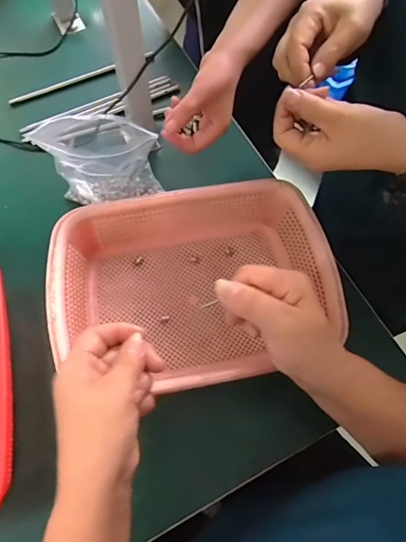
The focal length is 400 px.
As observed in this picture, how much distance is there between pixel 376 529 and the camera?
247mm

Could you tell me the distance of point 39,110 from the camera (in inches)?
24.37

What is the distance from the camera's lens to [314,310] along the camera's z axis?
0.306 meters

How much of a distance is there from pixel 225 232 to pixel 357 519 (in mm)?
341

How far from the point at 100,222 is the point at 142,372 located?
216 millimetres

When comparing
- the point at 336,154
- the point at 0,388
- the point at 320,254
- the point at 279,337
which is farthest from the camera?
the point at 320,254

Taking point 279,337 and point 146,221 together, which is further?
point 146,221

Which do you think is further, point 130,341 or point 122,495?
point 130,341

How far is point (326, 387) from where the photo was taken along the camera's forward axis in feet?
1.079

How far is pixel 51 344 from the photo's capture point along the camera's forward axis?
39.2 centimetres

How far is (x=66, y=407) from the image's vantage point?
27.5cm

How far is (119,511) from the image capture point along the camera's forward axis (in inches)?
10.99

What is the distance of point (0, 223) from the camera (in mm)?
553

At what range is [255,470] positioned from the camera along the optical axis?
1.892 ft

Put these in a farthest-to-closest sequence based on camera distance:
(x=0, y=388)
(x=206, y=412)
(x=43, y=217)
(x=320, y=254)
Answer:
(x=206, y=412) > (x=43, y=217) > (x=320, y=254) > (x=0, y=388)

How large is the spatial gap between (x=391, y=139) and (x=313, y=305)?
0.146m

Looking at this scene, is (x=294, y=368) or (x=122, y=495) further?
(x=294, y=368)

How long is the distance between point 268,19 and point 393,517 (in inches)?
19.07

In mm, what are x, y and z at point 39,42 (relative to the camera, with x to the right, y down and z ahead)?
(-282, -393, 692)

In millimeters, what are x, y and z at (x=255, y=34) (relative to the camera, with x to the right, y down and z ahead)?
(58, -260, 443)

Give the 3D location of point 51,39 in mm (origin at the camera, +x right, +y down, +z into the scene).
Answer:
(-263, -401, 696)

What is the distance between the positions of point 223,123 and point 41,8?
0.539 metres

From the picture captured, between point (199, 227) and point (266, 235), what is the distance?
3.47 inches
